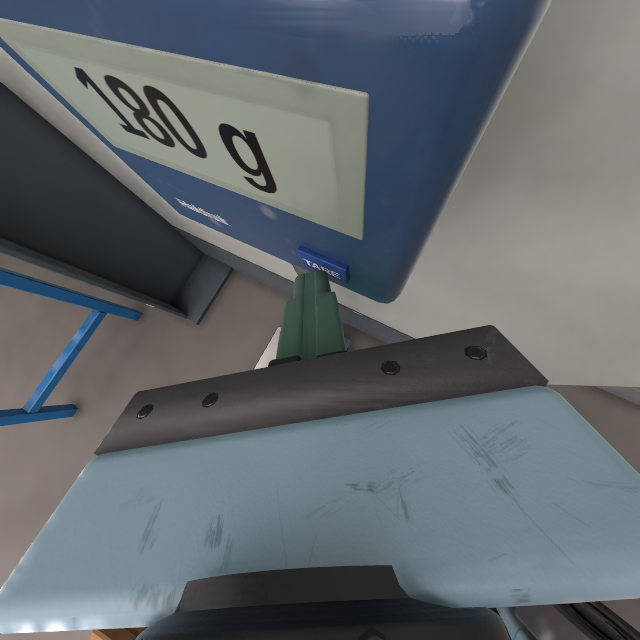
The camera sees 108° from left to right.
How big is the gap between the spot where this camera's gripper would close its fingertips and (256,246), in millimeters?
70

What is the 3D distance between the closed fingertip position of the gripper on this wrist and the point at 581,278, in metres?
0.239

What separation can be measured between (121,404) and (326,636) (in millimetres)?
1269

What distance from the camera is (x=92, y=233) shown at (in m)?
0.660

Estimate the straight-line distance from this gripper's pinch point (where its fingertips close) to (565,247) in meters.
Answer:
0.205

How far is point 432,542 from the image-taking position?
1.32 inches

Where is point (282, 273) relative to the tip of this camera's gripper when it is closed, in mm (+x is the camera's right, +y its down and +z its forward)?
(-109, -117, 545)

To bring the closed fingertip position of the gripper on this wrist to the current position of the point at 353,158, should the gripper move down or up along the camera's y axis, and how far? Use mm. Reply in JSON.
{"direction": "up", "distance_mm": 23}

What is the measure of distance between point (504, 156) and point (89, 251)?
95.0cm

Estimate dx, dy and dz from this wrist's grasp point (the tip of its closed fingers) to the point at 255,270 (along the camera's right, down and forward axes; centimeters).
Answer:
(-22.6, -15.4, 67.4)

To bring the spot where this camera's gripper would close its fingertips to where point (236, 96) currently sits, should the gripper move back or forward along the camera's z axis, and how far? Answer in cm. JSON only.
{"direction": "back", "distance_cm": 8.5}

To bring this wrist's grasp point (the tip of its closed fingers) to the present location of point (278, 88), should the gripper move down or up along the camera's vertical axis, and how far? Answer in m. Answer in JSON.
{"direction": "up", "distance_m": 0.036}

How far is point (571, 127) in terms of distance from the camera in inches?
4.82

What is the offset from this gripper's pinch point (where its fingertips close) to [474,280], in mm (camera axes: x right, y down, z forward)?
(189, -25, 126)

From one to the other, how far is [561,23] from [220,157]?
153 millimetres

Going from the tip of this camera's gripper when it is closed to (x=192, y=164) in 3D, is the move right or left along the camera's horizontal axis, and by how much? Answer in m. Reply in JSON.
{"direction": "left", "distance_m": 0.059}

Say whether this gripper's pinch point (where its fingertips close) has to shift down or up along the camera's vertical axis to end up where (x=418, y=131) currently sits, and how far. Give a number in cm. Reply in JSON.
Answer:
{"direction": "up", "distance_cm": 2.0}

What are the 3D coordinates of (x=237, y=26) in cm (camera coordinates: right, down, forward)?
(-1.8, -6.4, 5.1)

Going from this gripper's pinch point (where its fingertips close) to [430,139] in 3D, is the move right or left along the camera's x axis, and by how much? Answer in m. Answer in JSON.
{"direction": "right", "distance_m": 0.029}

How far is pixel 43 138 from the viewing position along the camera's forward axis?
0.513 meters
